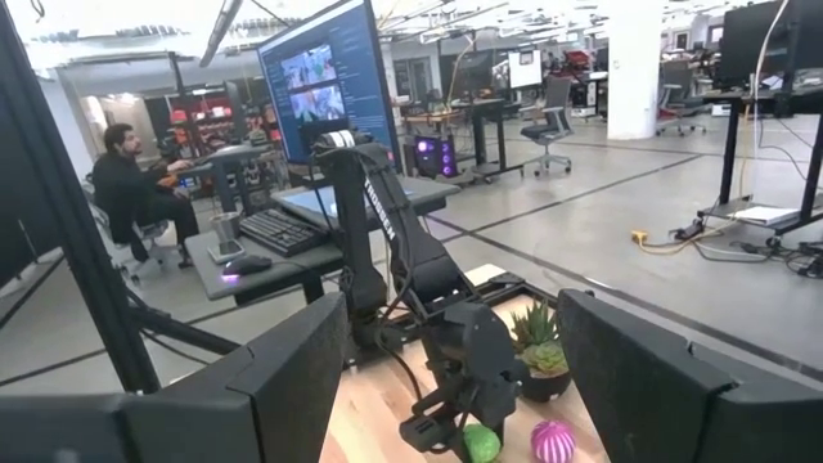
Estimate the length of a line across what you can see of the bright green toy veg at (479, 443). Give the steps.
True size ~ 4.4 cm
Edge pixels: (466, 443), (499, 443)
Size in the image = 499 - 466 = 33 px
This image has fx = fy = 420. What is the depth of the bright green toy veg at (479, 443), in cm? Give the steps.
Depth = focal length * true size / size in the image = 420 * 4.4 / 33 = 56.0 cm
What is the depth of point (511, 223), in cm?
384.4
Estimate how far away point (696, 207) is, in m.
3.616
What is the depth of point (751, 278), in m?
2.487
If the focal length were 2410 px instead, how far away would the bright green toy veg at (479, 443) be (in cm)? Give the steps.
Depth = focal length * true size / size in the image = 2410 * 4.4 / 33 = 321.3 cm
